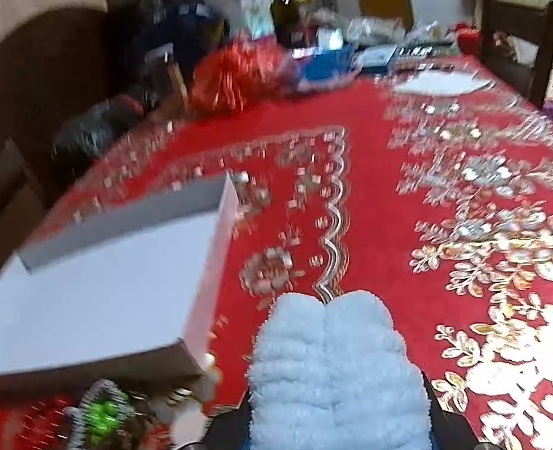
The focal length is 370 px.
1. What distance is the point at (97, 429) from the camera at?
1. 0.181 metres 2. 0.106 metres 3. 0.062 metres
1.
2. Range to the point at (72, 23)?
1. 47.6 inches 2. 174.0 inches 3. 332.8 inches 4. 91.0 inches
1.
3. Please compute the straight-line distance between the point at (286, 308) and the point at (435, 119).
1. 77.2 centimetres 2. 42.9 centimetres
2.
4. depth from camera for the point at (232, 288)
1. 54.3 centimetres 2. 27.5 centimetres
2.
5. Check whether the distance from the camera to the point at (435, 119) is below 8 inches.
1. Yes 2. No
2.
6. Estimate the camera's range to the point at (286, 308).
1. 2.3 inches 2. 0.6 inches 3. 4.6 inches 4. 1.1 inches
3.
